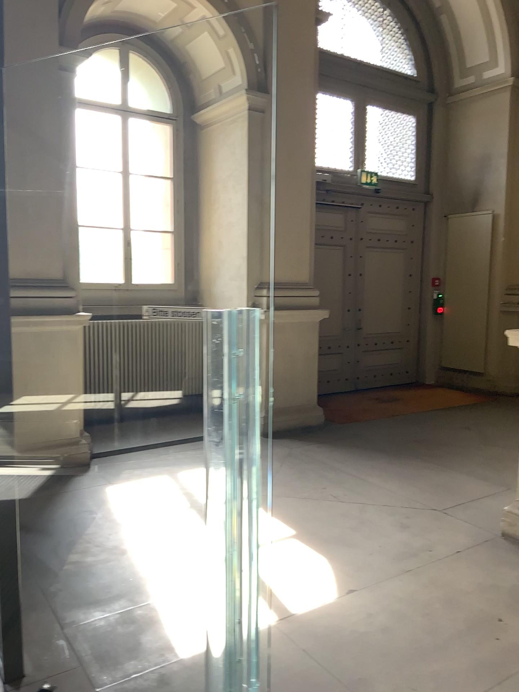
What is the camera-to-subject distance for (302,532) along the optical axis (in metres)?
3.66

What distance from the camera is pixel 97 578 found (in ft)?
10.1

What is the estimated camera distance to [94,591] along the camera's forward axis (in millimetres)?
2947

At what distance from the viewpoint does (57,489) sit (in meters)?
4.29

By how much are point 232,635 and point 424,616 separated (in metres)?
1.54

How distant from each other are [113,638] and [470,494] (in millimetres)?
2859

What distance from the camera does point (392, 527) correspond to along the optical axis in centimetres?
376

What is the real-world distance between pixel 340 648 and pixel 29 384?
328cm

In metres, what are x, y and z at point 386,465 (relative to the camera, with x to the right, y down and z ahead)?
(1.11, 1.10, 4.99)

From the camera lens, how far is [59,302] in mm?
4699

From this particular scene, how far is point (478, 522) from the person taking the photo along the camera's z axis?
3.87 metres

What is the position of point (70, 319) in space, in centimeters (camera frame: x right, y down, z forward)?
(-156, -16, 477)

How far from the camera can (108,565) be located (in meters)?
3.22

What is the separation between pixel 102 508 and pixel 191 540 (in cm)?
78

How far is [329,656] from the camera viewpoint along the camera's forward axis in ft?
8.07

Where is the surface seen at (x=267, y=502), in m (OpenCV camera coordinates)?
(0.07, 1.18, 4.12)
